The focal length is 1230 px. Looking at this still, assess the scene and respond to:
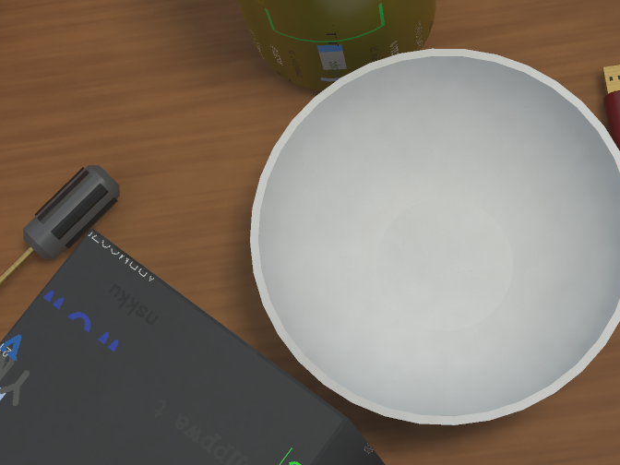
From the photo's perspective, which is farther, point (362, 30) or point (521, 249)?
point (521, 249)

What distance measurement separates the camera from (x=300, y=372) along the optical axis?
0.489 meters

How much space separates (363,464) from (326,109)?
0.156 m

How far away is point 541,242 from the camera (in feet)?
1.586

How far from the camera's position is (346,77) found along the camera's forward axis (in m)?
0.456

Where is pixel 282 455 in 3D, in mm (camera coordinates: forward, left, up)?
(271, 6, -49)

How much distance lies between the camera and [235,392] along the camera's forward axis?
27.6 centimetres

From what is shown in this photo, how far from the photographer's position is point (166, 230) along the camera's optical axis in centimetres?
51.0

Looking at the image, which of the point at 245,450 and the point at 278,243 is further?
the point at 278,243

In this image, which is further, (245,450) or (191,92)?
(191,92)

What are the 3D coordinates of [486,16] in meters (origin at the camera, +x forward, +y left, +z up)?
(0.518, -0.075, 0.092)

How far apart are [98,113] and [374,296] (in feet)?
0.473

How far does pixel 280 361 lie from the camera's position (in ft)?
1.611

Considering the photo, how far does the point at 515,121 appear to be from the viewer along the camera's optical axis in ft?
1.557

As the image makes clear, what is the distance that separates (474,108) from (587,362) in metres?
0.114

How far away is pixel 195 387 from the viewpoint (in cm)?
27.7

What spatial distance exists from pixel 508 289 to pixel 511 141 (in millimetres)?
58
